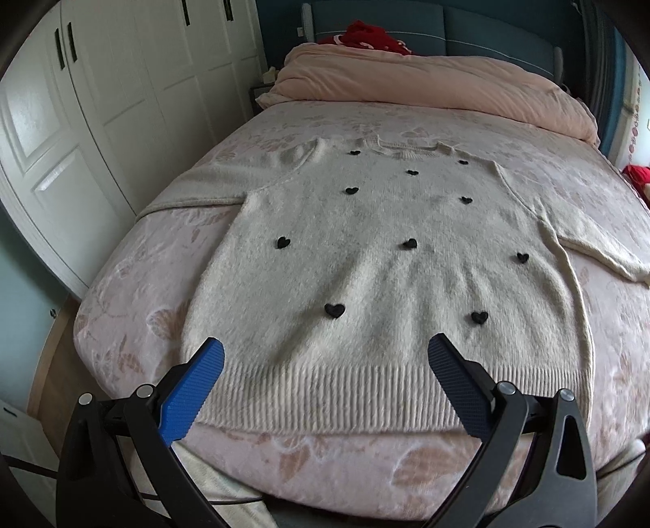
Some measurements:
Guess how far the cream knit sweater at [385, 260] is from the lens. Answer in a sentence. Answer: It's about 275 millimeters away.
Where along the depth axis is the folded pink duvet at [425, 85], counting from the camera? Tell me briefly. Answer: 688 millimeters or so.
point [367, 227] or point [211, 308] nearer to camera
Answer in a sentence. Answer: Point [211, 308] is closer.
Point [207, 273] or point [306, 409], which one's closer? Tell me briefly. Answer: Point [306, 409], I think.
Of the two, point [257, 311] and point [284, 221], which one is farther back? Answer in a sentence. Answer: I think point [284, 221].
Depth to the pink bed at [135, 285], please. Tell me briefly. Answer: Close to 295 millimeters.
For this image, determine the depth of point [537, 291]. Tell me briefly. Answer: 219 millimeters from the camera.
